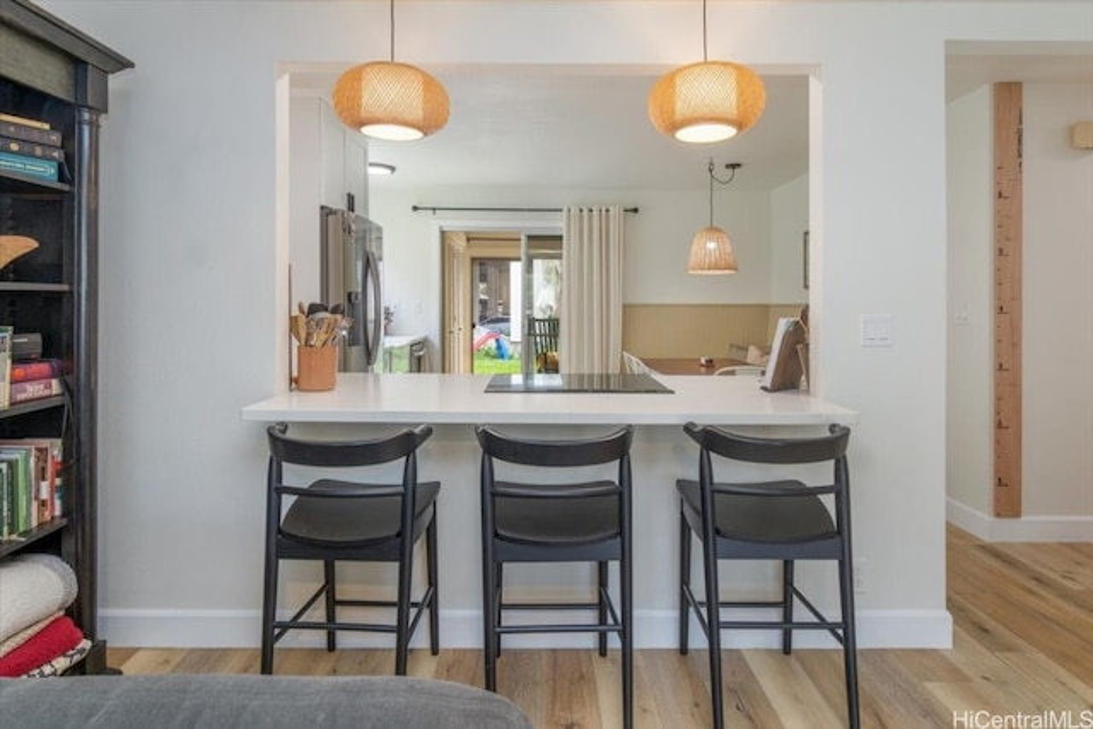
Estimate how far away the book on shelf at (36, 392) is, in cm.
182.1
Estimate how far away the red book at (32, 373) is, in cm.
183.5
